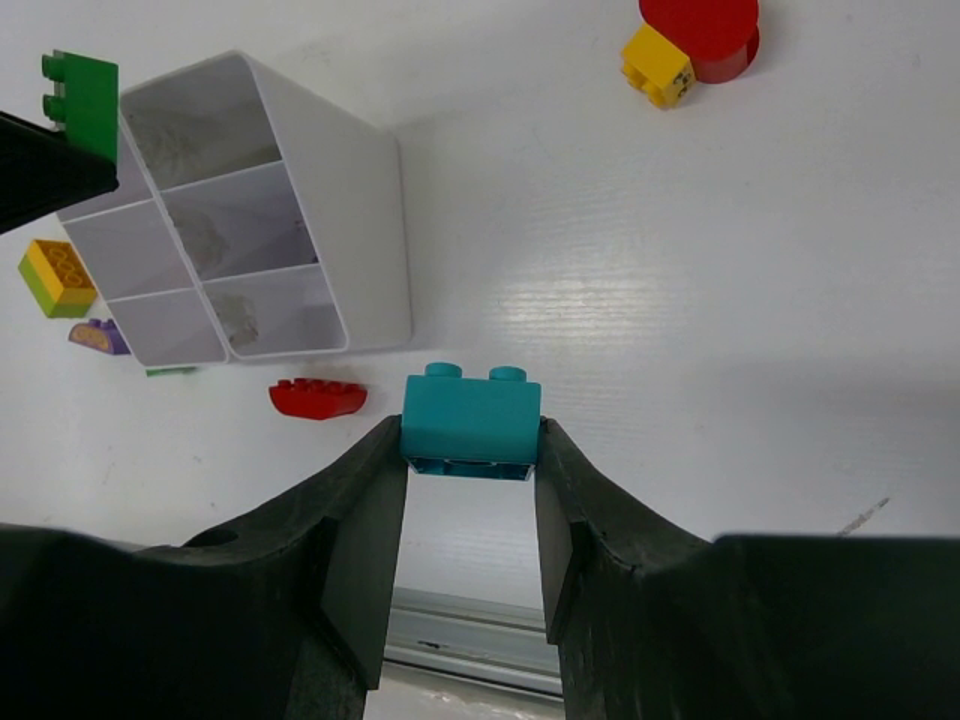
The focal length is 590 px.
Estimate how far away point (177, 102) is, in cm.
32.0
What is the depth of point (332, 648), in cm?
8.0
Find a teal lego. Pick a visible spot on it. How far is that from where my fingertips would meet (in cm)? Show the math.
Where the fingertips would meet: pixel (469, 431), depth: about 14.9 cm
Teal lego: pixel (468, 428), depth: about 13.4 cm
Ahead = object depth - fingertip depth = 13.4 - 14.9 = -1.5 cm
Right of the fingertips: about 0.0 cm
Down from the fingertips: about -0.3 cm
Total distance = sqrt(ahead^2 + right^2 + down^2) = sqrt((-1.5)^2 + 0.0^2 + (-0.3)^2) = 1.5 cm
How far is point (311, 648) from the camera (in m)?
0.07
